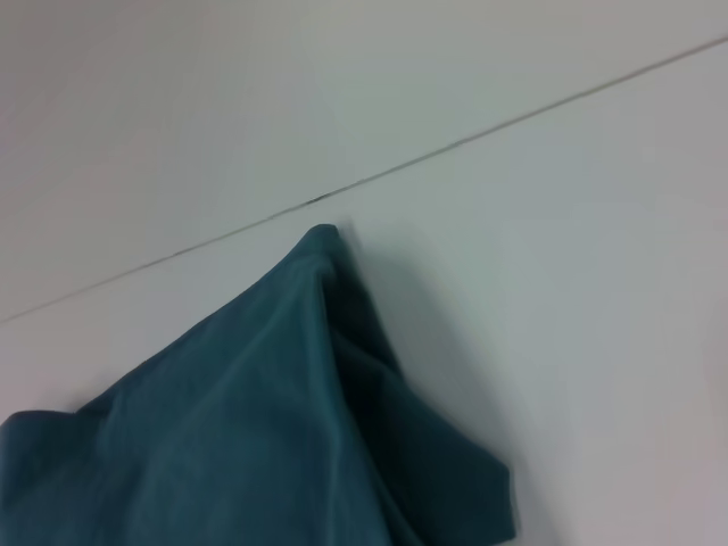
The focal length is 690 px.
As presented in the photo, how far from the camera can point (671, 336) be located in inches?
10.56

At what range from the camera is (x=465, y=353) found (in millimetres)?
312

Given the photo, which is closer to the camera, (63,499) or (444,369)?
(444,369)

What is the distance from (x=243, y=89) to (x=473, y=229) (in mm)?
228

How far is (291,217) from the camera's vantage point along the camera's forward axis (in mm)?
407

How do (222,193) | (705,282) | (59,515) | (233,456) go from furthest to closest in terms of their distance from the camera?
(222,193) → (59,515) → (233,456) → (705,282)

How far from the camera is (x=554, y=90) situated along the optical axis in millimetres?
342

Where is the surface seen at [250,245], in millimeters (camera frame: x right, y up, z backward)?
(-73, 18, -416)

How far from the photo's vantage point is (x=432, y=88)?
0.39 m

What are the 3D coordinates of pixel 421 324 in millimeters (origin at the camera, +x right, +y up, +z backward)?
(24, -24, -330)

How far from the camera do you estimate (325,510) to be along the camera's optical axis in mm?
273

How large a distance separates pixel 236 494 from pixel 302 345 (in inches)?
2.78

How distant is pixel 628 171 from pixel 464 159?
0.08 m

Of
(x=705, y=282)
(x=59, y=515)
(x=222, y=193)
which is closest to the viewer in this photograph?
(x=705, y=282)

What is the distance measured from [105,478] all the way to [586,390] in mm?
265

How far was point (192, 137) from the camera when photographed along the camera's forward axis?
1.614 feet

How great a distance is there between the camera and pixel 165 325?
1.409ft

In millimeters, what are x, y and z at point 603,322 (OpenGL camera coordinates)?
(95, -19, -284)

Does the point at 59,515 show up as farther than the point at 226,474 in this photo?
Yes

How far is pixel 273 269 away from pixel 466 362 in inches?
5.21

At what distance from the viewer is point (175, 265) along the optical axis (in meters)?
0.45

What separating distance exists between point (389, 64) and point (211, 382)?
21.2 centimetres
